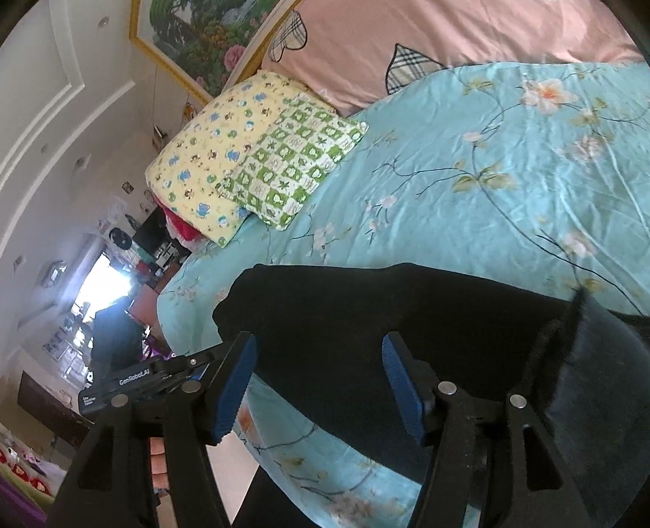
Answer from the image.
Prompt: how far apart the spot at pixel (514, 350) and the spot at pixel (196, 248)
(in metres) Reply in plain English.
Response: The direct distance between the spot at pixel (514, 350) and the spot at pixel (196, 248) works out to 0.762 m.

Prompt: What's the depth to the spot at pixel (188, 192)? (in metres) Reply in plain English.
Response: The z-distance from the camera to the spot at pixel (188, 192) is 0.587 m.

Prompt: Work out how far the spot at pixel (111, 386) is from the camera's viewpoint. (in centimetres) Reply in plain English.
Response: From the viewpoint of this photo, the spot at pixel (111, 386) is 14.5 cm away.

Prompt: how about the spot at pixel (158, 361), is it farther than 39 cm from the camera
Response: No

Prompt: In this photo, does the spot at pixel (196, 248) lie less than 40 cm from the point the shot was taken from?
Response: No

